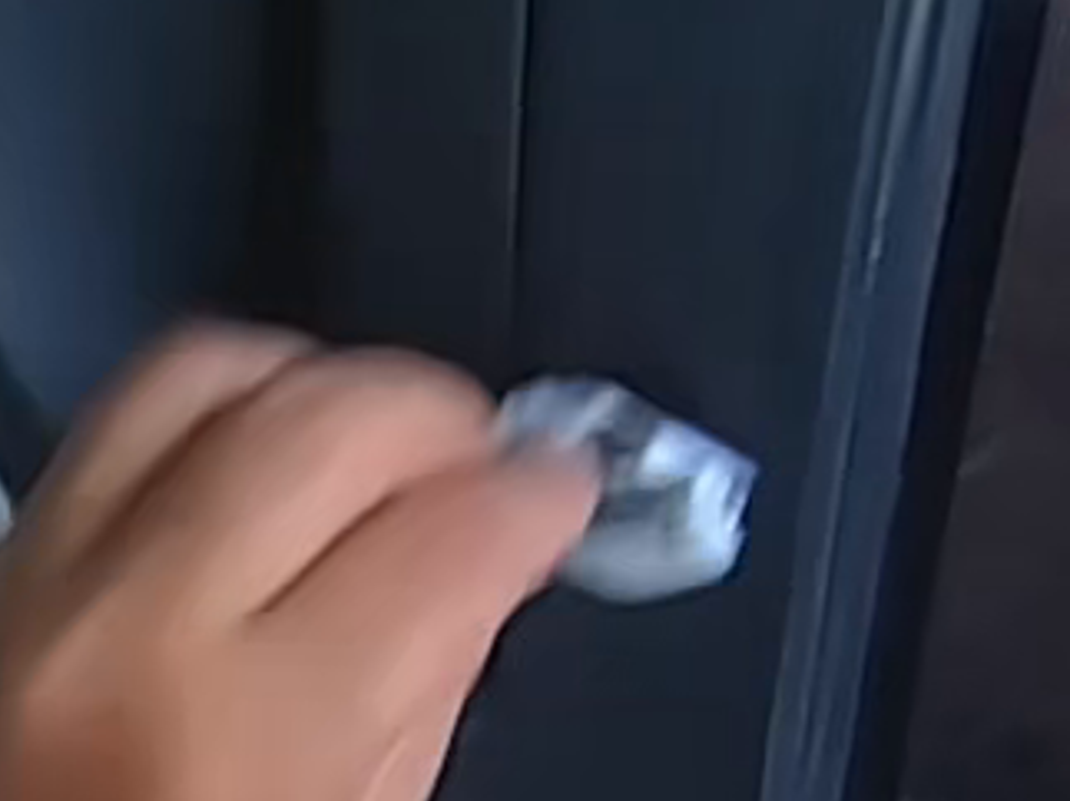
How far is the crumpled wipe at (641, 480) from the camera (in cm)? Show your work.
Opposite edges: (505, 398), (729, 575)
Real span ≈ 4.5 cm
Apparent span = √((729 - 505)² + (575 - 398)²) = 285 px
Focal length ≈ 2160 px
Distance from the camera = focal length · real span / apparent span = 2160 · 4.5 / 285 = 34.1 cm
